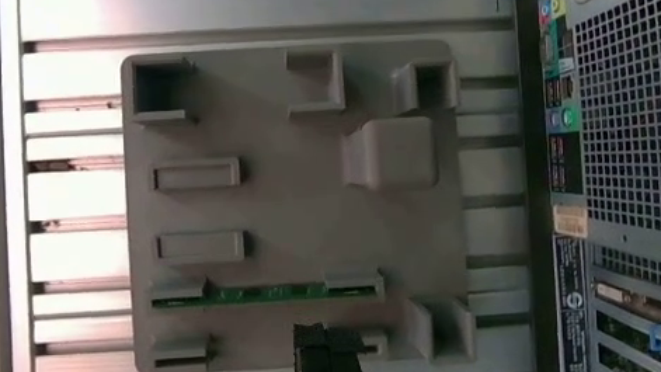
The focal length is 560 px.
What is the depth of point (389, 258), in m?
0.360
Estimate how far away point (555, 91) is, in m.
0.341
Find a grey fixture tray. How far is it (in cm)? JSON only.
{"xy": [291, 173], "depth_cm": 35.9}
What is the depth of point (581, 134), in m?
0.314
